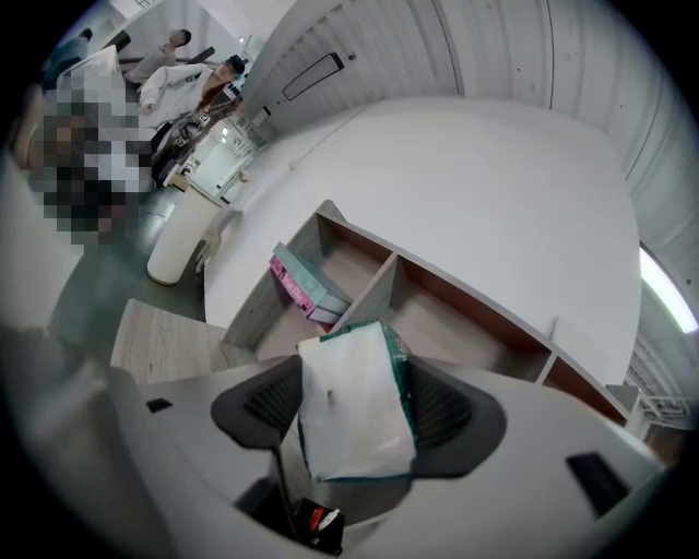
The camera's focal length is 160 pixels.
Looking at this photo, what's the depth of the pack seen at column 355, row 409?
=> 6.9 centimeters
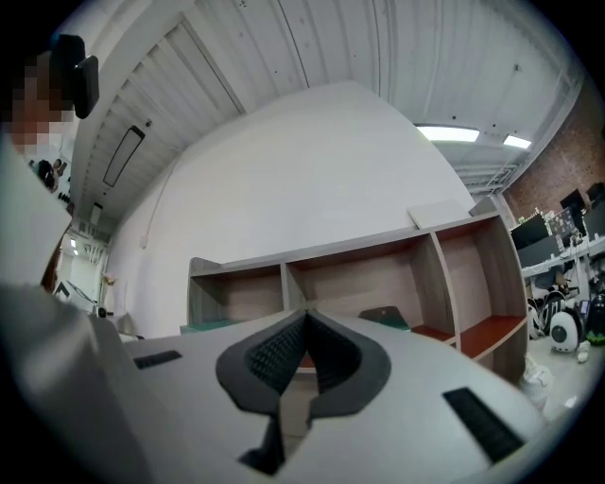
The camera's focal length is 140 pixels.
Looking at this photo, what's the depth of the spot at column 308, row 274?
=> 39.0 centimeters
